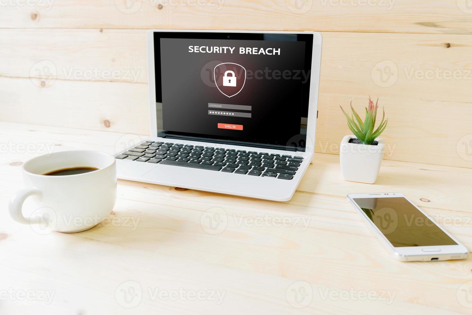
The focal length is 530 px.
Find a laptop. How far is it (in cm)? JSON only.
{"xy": [229, 112], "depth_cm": 76.3}
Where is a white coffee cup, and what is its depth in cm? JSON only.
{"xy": [66, 191], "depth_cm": 51.3}
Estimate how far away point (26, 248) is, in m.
0.52
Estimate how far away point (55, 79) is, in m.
0.97
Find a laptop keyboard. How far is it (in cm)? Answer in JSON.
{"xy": [215, 158], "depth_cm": 70.4}
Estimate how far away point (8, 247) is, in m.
0.52
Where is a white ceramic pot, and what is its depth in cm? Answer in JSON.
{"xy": [360, 160], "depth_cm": 67.3}
